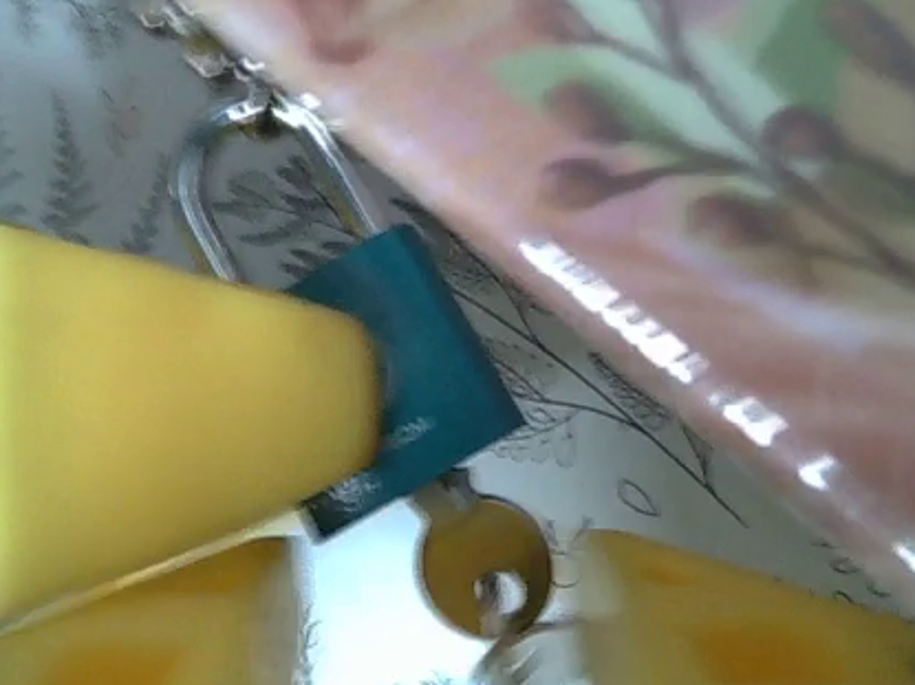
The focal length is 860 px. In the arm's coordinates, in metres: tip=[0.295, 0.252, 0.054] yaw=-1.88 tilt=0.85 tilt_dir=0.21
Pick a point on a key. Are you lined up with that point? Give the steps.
Key: pixel (483, 567)
Going straight down, the gripper lands at: (460, 570)
Error right in the image ≈ 0.002 m
Error up in the image ≈ 0.000 m
Image right, in the arm's axes = (cos(yaw), sin(yaw)) = (cos(-1.88), sin(-1.88)) = (-0.304, -0.953)
Image up, in the arm's axes = (-sin(yaw), cos(yaw)) = (0.953, -0.304)
Move = error right × image right + error up × image up = 0.002 × (-0.304, -0.953) + 0.000 × (0.953, -0.304) = (-0.001, -0.002) m
Target = tip + move = (0.295, 0.252) + (-0.001, -0.002) = (0.294, 0.250) m
Length of the move = √((-0.001)² + (-0.002)²) = 0.002 m
Lined up (within 0.02 m)? 0.002 < 0.02, so yes
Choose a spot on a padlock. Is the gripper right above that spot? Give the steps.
Padlock: pixel (413, 357)
Going straight down, the gripper lands at: (460, 570)
Error right in the image ≈ 0.002 m
Error up in the image ≈ 0.022 m
Image right, in the arm's axes = (cos(yaw), sin(yaw)) = (cos(-1.88), sin(-1.88)) = (-0.304, -0.953)
Image up, in the arm's axes = (-sin(yaw), cos(yaw)) = (0.953, -0.304)
Move = error right × image right + error up × image up = 0.002 × (-0.304, -0.953) + 0.022 × (0.953, -0.304) = (0.020, -0.009) m
Target = tip + move = (0.295, 0.252) + (0.020, -0.009) = (0.315, 0.243) m
Length of the move = √(0.020² + (-0.009)²) = 0.022 m
Lined up (within 0.02 m)? 0.022 ≥ 0.02, so no
